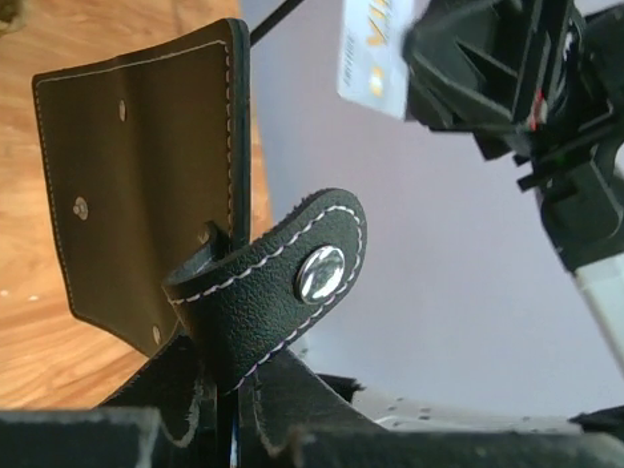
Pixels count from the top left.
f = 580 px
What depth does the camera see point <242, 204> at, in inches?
4.6 inches
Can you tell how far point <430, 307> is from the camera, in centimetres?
84.0 centimetres
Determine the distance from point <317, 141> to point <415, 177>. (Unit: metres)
0.150 metres
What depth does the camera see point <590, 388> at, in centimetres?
79.4 centimetres
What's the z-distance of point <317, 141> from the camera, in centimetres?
85.2 centimetres
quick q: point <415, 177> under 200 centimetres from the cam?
Yes
